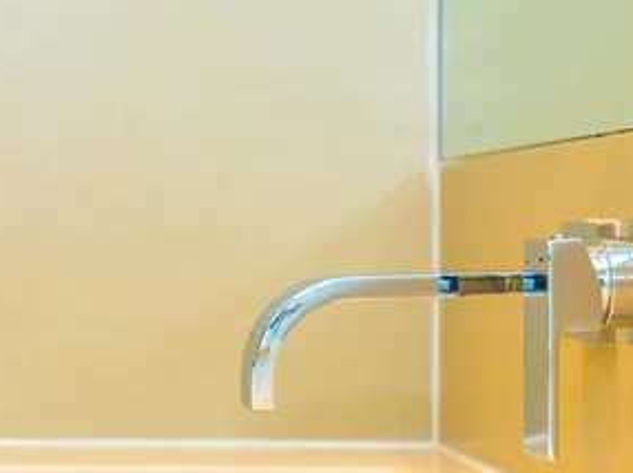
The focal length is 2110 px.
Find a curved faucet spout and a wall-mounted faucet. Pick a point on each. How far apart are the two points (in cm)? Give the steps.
Curved faucet spout: at (348, 290), depth: about 102.6 cm
Wall-mounted faucet: at (552, 292), depth: about 100.9 cm
Difference in the image plane: about 9.5 cm
Depth difference = 102.6 - 100.9 = 1.7 cm
Straight-line distance = sqrt(difference in the image plane^2 + depth difference^2) = sqrt(9.5^2 + 1.7^2) = 9.7 cm
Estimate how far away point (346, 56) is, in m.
1.38
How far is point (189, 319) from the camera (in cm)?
137.5
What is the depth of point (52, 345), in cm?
137.3
